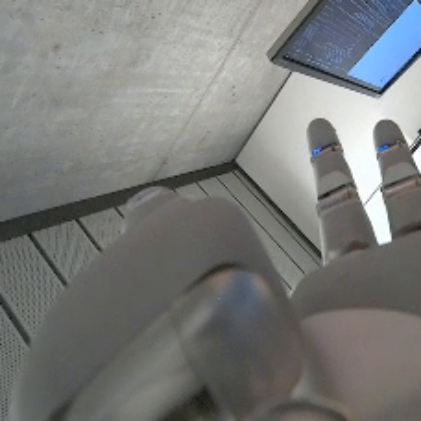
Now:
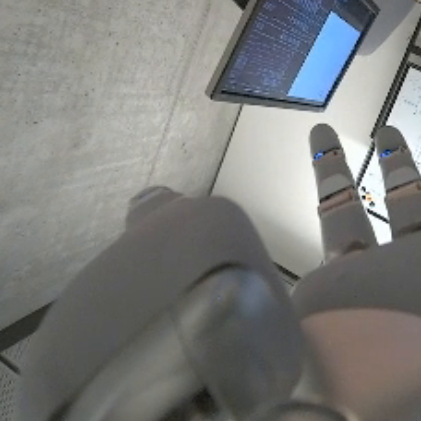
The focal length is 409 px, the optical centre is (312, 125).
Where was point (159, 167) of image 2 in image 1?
[206, 103]
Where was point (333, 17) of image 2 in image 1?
[415, 5]
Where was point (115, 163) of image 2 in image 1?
[166, 89]
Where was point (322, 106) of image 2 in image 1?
[379, 92]
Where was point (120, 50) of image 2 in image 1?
out of view
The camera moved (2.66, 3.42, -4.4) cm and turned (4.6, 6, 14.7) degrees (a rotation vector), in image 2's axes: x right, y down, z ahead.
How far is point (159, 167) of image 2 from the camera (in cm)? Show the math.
Same point in image 1: (206, 103)
Lens distortion: small
Corrected for the turn = (206, 103) rotated by (-4.6, -6, -14.7) degrees = (161, 170)
Parallax in y = 170 − 167 = 3 px, too small to triangulate
Estimated depth ≈ 207.1 cm
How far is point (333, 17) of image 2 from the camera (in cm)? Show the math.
Same point in image 1: (415, 5)
Lens distortion: small, but non-square pixels can throw off triangulation
Estimated depth ≈ 110.4 cm
